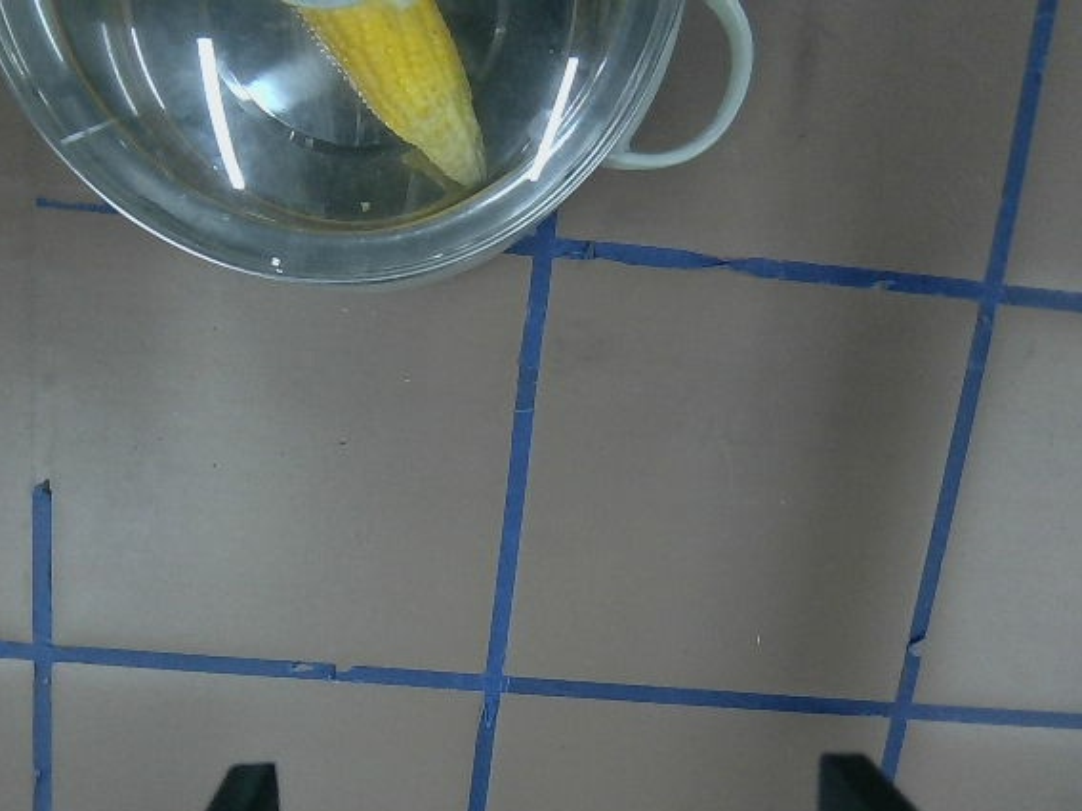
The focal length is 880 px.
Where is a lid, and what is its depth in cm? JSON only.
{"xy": [331, 142], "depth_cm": 40.3}
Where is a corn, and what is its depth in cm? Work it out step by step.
Position in the image: (394, 48)
Edges: (368, 104), (454, 40)
Size in the image = √((454 − 368)² + (104 − 40)²) = 107 px
Real size ≈ 4.2 cm
Distance = focal length × real size ÷ size in the image = 880 × 4.2 ÷ 107 = 34.5 cm
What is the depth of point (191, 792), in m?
0.497
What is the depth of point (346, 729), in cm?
49.3
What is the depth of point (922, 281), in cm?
45.7
